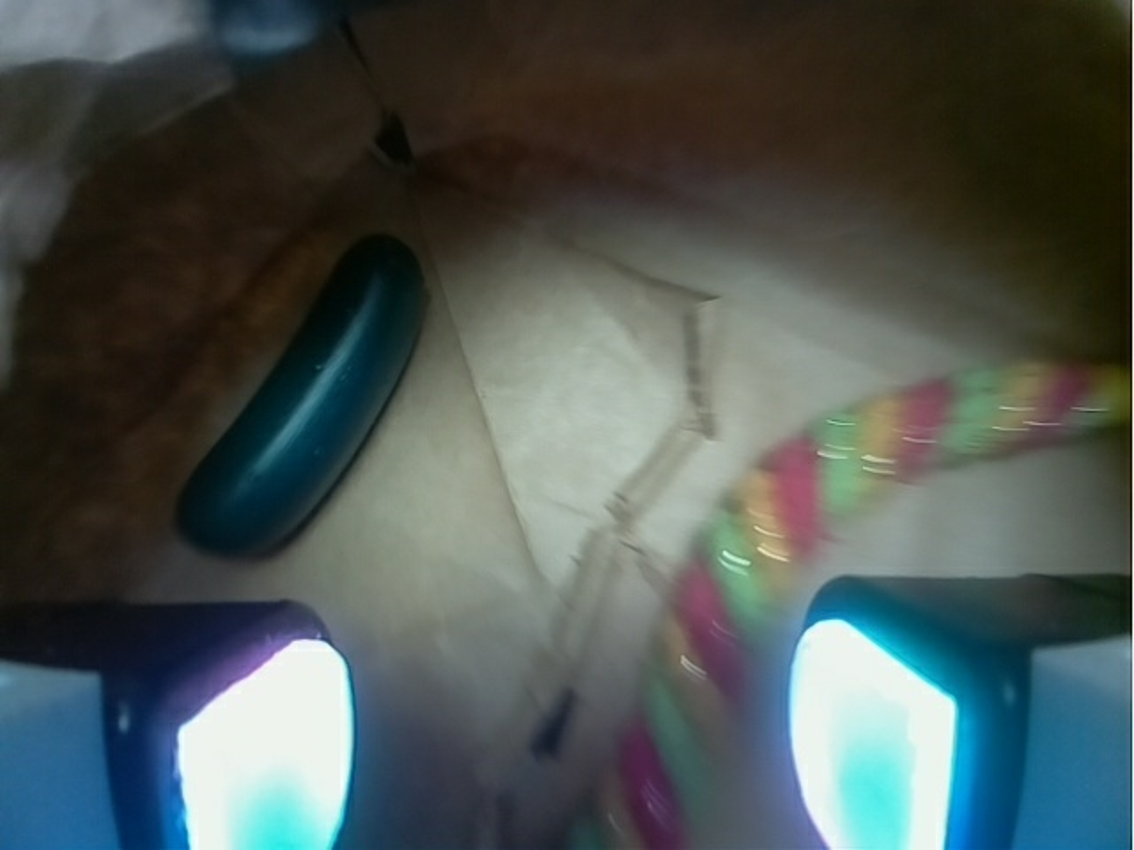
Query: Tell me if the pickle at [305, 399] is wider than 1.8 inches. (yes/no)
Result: No.
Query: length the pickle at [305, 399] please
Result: Roughly 3.0 inches.
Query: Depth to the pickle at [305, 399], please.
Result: Roughly 4.6 inches.
